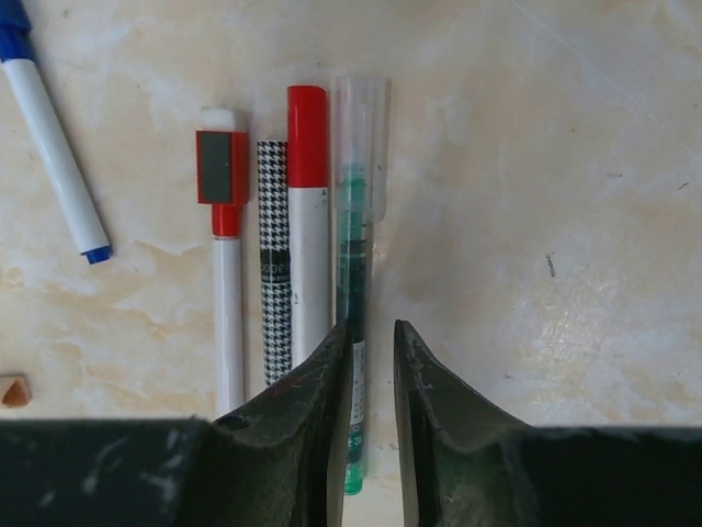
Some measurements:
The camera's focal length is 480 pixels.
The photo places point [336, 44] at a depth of 14.7 centimeters.
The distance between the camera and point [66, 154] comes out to 17.1 centimeters.
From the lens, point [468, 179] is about 14.6 centimeters away.
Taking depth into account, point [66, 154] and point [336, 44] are 10.1 centimeters apart.
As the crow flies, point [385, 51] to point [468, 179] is 4.7 centimeters.
